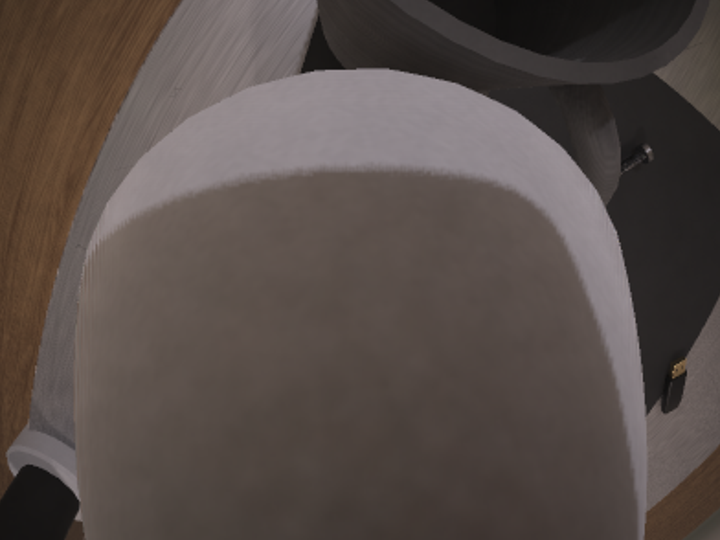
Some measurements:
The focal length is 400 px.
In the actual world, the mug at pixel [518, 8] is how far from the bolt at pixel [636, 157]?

3.6 inches.

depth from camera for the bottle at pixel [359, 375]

0.6 inches.

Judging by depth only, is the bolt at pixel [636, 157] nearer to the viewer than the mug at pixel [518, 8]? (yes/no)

No.

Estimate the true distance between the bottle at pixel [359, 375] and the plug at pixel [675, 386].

11.7 inches.

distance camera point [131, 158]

5.8 inches.

